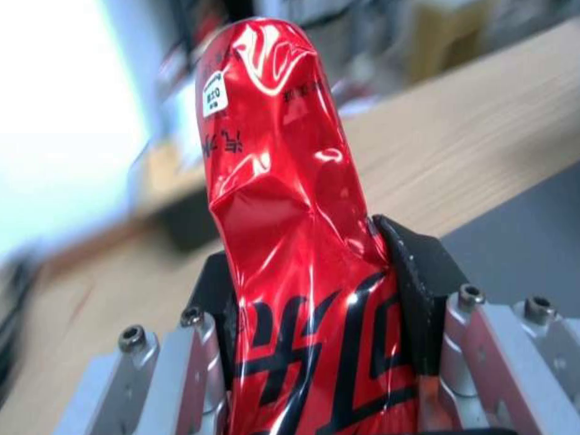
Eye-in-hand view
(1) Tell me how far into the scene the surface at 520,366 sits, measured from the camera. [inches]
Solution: The depth is 2.4 in.
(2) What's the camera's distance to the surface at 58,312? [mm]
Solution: Depth: 407 mm.
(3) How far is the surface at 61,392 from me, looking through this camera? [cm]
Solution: About 34.4 cm from the camera.
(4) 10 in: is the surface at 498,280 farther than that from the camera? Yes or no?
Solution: Yes.
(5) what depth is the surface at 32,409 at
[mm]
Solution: It's about 338 mm away.
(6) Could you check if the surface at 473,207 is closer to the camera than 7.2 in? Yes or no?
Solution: No.
